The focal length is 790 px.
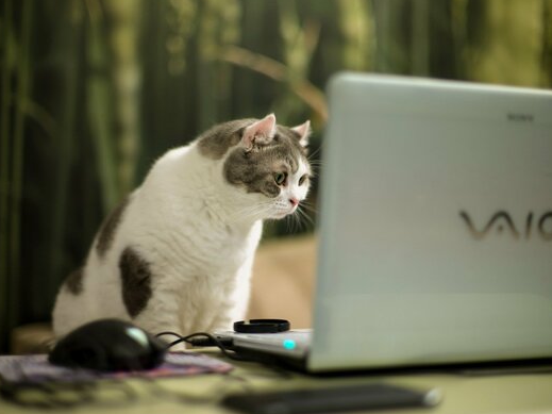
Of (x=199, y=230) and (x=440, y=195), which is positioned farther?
(x=199, y=230)

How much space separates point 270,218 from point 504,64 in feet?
6.37

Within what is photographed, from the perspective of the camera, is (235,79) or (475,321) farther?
(235,79)

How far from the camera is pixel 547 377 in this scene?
36.0 inches

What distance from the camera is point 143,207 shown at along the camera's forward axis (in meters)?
1.52

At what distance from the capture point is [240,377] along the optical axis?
0.88m

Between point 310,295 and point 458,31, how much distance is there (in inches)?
50.7

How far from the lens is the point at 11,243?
8.05 feet

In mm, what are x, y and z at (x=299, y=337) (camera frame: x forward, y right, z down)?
(1005, 30, 167)

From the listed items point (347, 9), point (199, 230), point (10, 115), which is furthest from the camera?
point (347, 9)

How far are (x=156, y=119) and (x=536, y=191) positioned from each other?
1.89 m

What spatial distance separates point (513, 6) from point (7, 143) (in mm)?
1985

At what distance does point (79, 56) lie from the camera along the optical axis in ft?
8.26

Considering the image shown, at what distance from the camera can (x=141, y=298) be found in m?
1.44

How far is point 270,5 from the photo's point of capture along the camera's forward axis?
2.79m

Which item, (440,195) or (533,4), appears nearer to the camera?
(440,195)

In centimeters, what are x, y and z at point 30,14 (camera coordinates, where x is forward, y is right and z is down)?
(245, -77, -60)

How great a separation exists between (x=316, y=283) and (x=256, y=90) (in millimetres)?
2029

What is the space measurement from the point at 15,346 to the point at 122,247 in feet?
3.42

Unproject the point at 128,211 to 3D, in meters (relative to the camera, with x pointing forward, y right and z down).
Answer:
(1.55, -0.29, 0.01)

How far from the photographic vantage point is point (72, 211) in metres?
2.54

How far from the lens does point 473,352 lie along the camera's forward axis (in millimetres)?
889

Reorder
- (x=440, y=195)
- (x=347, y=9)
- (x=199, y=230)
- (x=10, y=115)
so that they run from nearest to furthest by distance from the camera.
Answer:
1. (x=440, y=195)
2. (x=199, y=230)
3. (x=10, y=115)
4. (x=347, y=9)
